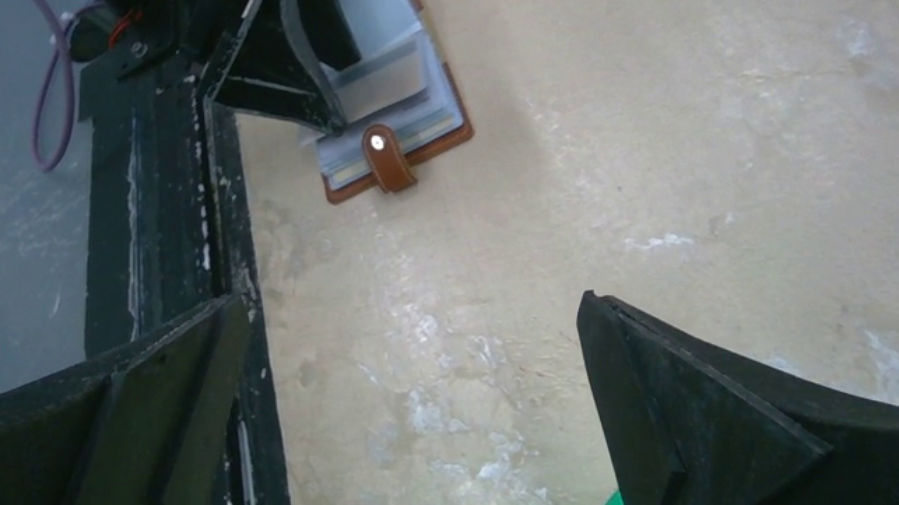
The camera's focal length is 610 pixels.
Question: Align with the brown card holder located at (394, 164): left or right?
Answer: Hmm, left.

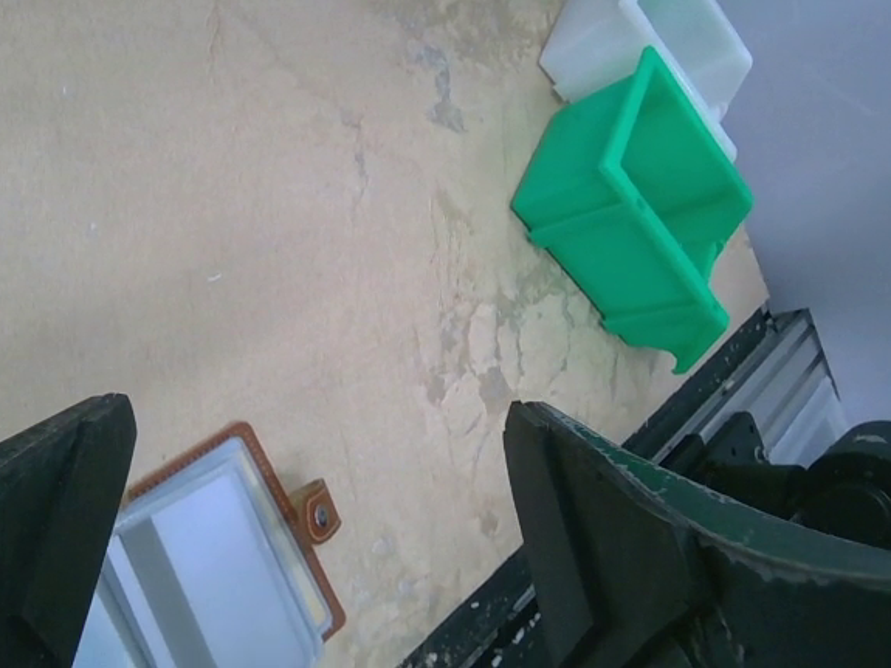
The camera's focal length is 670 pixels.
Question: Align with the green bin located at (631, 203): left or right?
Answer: Hmm, right.

